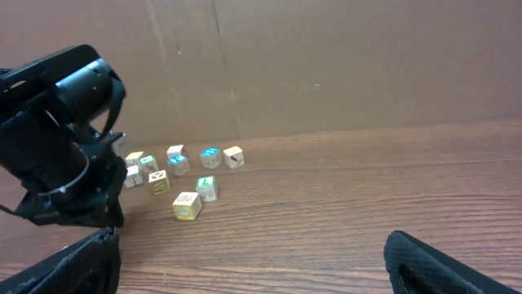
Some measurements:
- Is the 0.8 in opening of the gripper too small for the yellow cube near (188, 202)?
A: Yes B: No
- A
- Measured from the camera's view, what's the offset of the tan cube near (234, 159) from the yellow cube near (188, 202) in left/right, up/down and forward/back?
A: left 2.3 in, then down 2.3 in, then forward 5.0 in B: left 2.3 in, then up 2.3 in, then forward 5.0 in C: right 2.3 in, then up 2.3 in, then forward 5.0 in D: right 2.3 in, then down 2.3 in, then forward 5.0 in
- C
